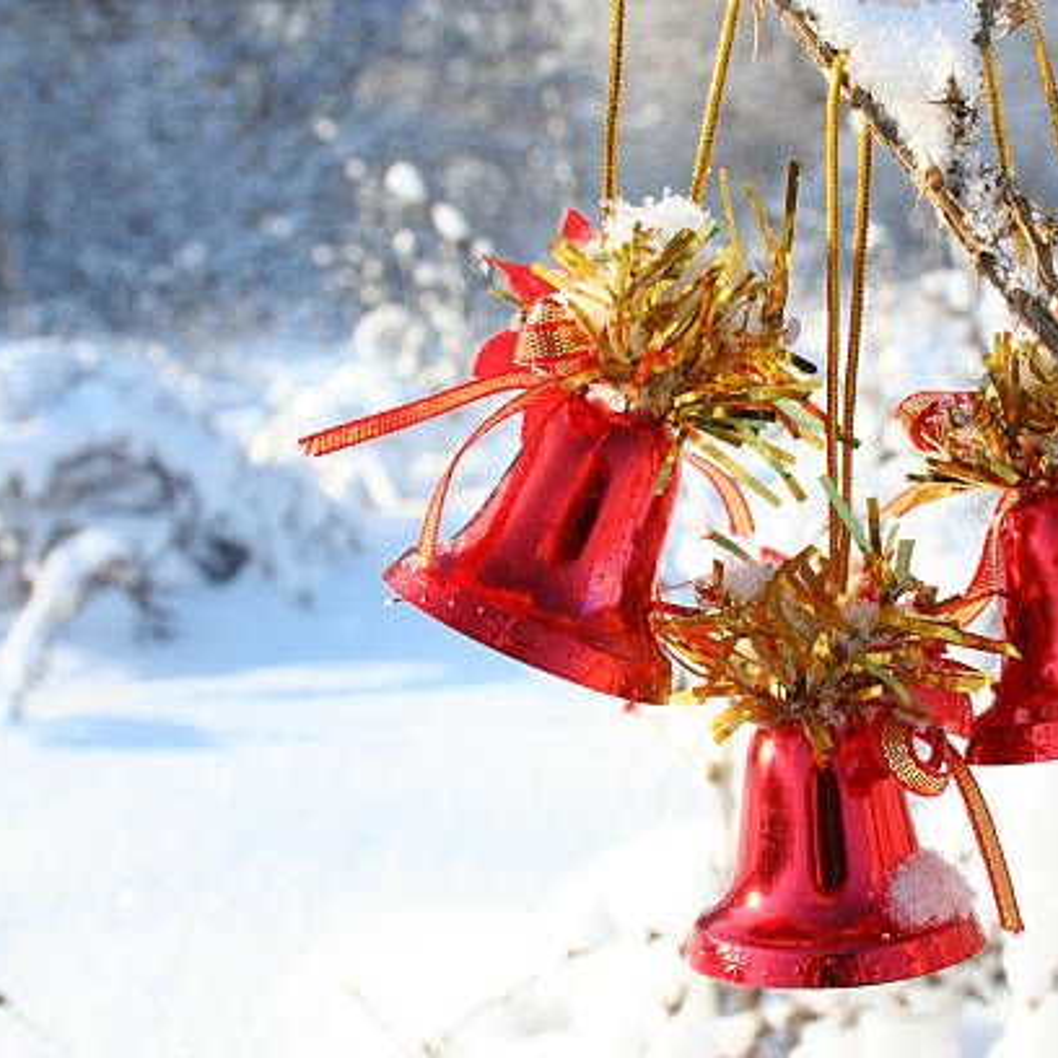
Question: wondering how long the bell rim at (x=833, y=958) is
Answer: 4.9cm

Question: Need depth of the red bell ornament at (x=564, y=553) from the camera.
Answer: 27.5cm

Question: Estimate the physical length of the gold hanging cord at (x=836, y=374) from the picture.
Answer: 9.1cm

